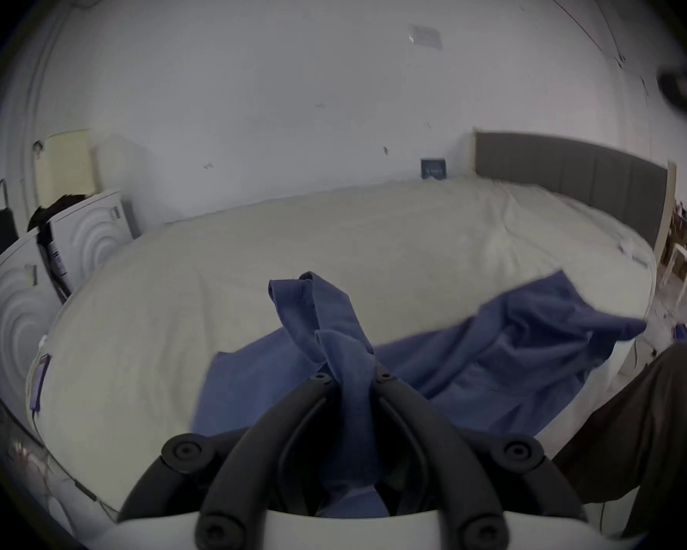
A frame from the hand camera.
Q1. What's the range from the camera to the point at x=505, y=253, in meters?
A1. 0.348

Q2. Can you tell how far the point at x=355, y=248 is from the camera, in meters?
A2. 0.415

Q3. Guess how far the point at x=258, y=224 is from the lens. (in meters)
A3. 0.624

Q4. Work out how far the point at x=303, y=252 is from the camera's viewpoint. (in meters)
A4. 0.422

